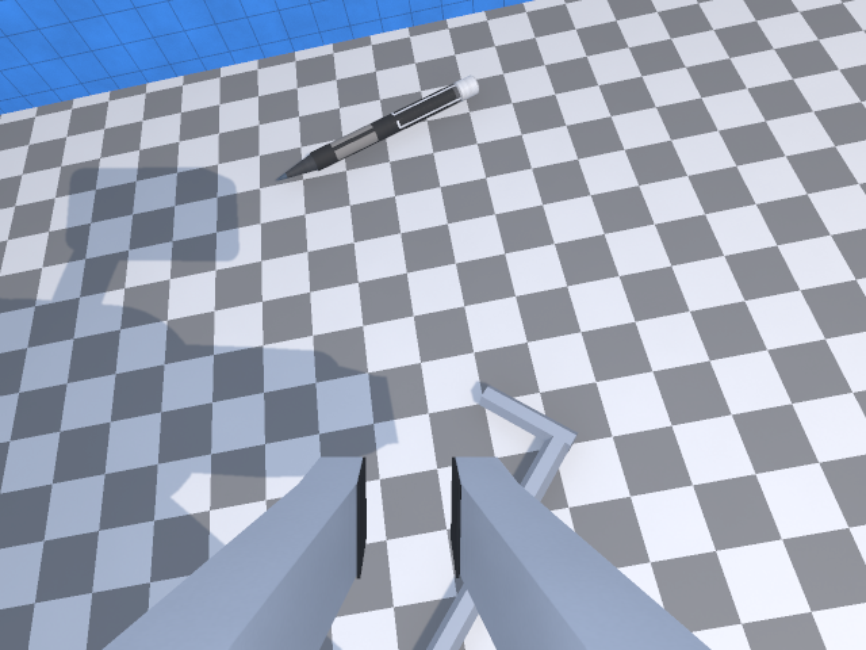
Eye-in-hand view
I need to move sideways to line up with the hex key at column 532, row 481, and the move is 39mm to the right.
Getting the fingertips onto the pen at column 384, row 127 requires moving 11mm to the left, 111mm up and 148mm forward.
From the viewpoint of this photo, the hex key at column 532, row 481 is 192mm away.
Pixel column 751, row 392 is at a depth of 203mm.
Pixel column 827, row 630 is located 131mm from the end effector's fingertips.
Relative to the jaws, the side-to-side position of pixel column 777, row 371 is 126mm to the right.
